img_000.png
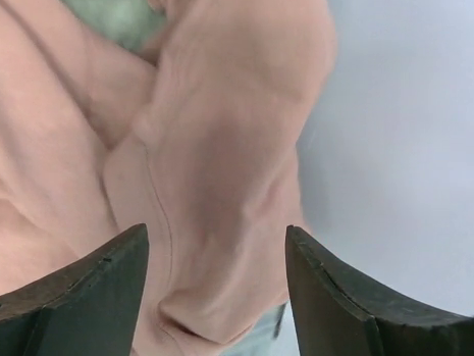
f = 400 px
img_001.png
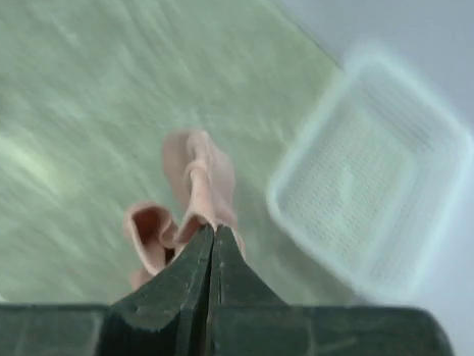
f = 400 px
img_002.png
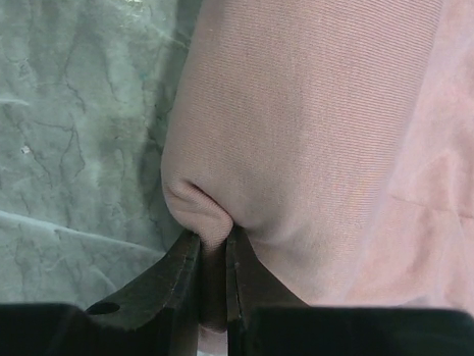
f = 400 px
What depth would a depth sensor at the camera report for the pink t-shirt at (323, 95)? 4.7 inches
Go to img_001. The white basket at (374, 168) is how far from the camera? 28.2 inches
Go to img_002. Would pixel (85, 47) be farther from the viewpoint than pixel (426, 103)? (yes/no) no
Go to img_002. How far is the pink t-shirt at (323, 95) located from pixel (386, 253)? 4.3 inches
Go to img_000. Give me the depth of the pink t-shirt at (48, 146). 6.3 inches
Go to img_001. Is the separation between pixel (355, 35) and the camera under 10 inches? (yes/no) no
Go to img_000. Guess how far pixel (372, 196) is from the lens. 11.0 inches
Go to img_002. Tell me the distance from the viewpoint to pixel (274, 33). 4.5 inches
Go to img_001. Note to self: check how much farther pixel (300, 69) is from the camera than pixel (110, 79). 4.9 inches
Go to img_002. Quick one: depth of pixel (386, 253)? 7.8 inches
